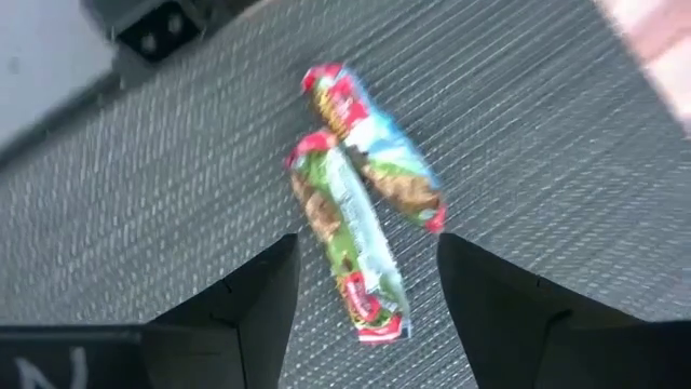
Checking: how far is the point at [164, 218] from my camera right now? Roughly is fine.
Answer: Around 9 in.
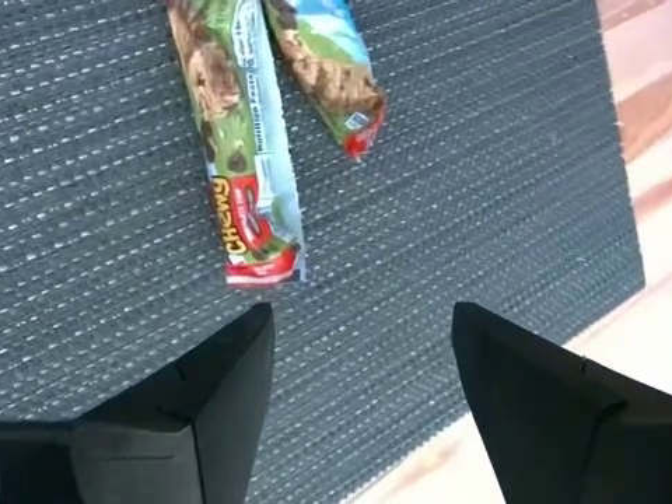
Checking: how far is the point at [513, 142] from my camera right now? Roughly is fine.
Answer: Around 10 in.
